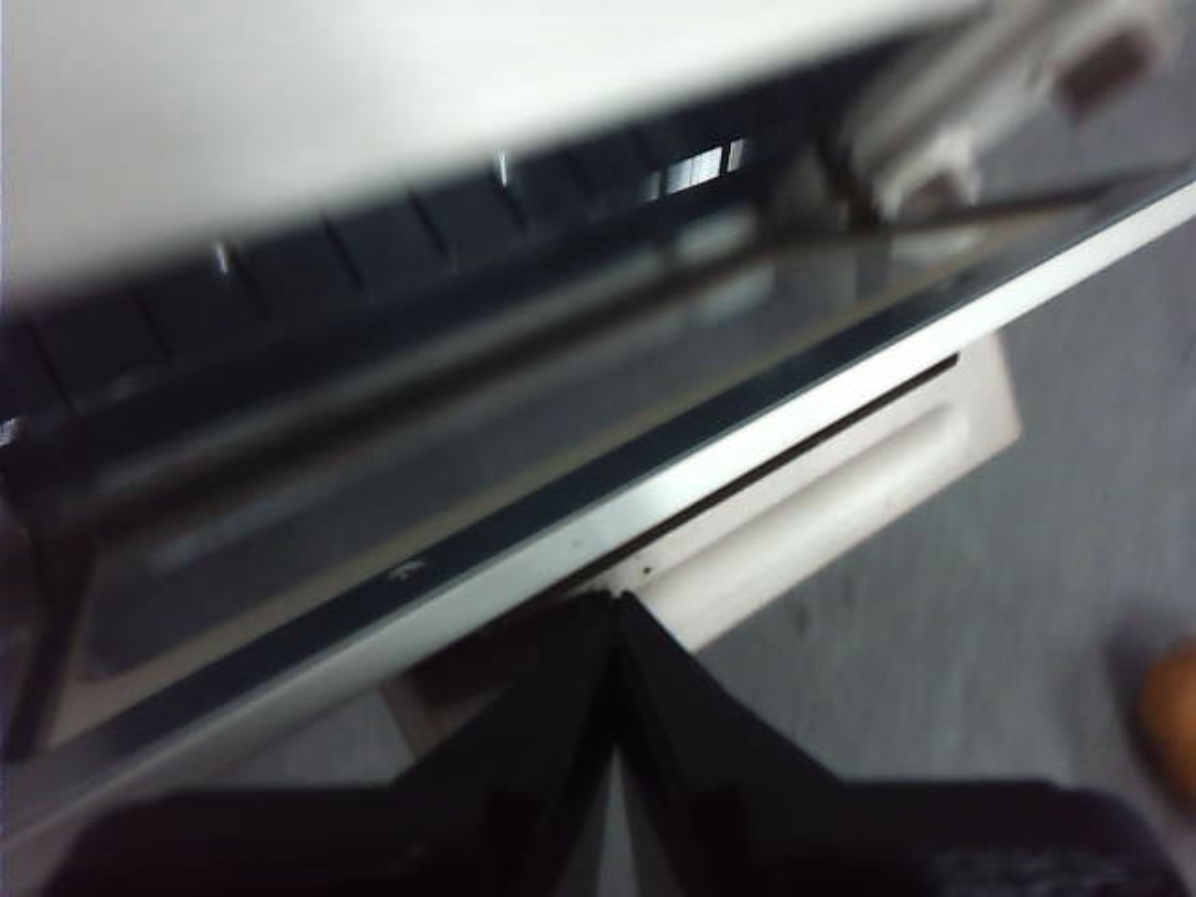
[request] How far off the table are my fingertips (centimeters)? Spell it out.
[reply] nineteen centimetres
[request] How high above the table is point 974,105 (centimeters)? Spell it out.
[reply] fifteen centimetres
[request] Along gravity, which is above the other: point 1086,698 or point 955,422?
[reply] point 955,422
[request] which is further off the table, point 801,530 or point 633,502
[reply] point 633,502
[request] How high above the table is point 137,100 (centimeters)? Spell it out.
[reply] eighteen centimetres
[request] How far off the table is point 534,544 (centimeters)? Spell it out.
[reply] twenty centimetres
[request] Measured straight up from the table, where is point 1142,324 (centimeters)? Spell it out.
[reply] zero centimetres
